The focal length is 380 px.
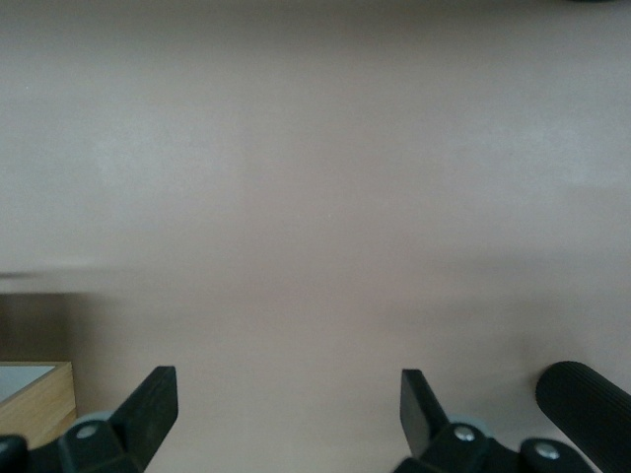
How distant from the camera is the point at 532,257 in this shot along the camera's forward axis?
538mm

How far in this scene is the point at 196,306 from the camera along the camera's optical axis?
55.9cm

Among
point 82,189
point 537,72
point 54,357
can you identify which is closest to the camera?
point 537,72

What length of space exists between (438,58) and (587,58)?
197mm

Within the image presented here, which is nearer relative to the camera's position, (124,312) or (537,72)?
(537,72)

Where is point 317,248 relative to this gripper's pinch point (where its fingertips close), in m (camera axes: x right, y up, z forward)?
(0.011, 0.044, 0.380)

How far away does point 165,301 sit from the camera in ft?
1.83

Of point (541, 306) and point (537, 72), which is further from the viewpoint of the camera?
point (541, 306)

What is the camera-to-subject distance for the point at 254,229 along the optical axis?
0.54m

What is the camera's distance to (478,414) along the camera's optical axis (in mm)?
571

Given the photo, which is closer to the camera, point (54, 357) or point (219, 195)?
point (219, 195)

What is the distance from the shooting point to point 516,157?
52.1cm

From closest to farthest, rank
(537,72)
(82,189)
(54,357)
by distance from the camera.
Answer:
(537,72)
(82,189)
(54,357)

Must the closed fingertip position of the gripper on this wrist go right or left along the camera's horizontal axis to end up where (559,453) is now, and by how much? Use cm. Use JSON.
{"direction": "right", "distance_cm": 7.0}

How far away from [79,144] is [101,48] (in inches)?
5.25

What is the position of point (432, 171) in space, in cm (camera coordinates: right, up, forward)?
(15.8, 9.1, 52.6)

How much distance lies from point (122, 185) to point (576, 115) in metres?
0.63

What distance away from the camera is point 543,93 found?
1.669ft

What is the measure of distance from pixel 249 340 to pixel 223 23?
44.4 cm

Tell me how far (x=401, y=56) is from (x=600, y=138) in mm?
294

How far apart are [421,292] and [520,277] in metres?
0.14

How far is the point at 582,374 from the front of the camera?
1.676 feet

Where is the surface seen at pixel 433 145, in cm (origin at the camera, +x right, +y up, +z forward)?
(15.8, 12.7, 52.1)

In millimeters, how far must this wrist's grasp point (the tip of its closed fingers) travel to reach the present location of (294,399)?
451

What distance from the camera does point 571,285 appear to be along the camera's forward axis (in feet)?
1.78

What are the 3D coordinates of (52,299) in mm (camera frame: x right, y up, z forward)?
(-395, -91, 562)

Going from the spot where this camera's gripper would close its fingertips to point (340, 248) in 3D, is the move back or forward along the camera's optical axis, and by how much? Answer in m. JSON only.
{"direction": "forward", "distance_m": 0.379}
